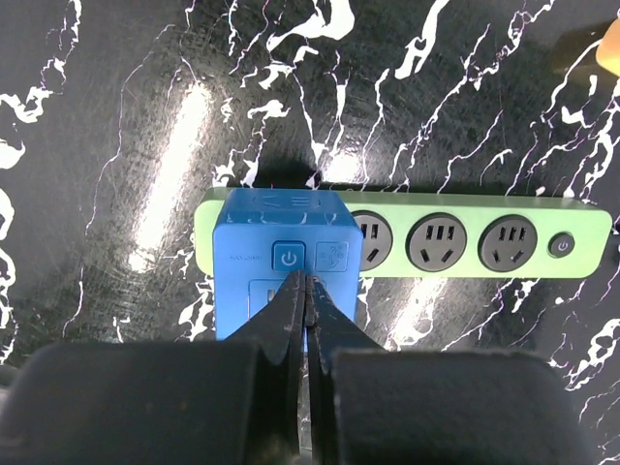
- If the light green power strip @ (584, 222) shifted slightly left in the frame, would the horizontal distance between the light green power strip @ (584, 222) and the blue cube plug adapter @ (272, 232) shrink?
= yes
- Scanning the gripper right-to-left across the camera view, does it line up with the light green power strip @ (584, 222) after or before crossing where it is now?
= before
